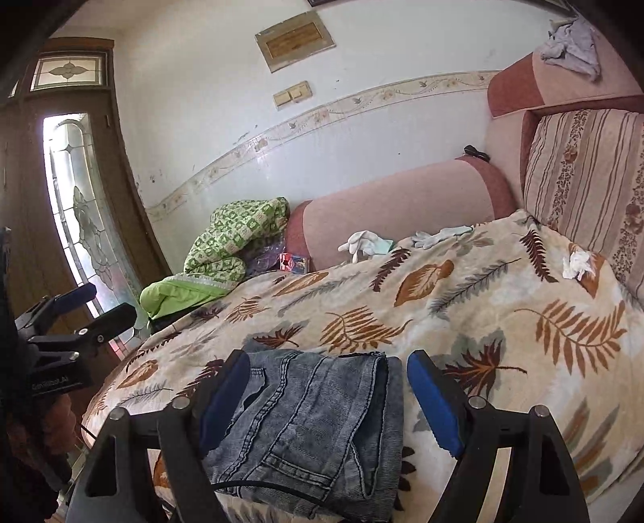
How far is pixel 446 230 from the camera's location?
2.162 ft

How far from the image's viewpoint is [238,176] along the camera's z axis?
1059 millimetres

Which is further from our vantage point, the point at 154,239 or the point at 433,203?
the point at 154,239

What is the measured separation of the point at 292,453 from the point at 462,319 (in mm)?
286

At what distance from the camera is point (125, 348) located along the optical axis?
901mm

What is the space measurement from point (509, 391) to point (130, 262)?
151.9 cm

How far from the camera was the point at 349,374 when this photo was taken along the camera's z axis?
24.8cm

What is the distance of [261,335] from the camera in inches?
20.17

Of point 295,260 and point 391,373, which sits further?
point 295,260

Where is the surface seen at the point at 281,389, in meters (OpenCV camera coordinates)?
(-0.052, 0.121, 0.264)

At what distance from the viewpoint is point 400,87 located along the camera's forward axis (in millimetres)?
754

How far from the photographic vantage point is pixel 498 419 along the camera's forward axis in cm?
6.0

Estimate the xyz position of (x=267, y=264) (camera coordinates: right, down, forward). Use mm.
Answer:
(-219, -75, 899)

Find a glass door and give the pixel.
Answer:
(81,221)

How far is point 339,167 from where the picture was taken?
960mm

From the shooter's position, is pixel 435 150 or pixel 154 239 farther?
pixel 154 239

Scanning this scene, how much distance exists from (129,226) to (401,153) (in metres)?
1.434

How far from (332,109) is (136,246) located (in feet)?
4.018
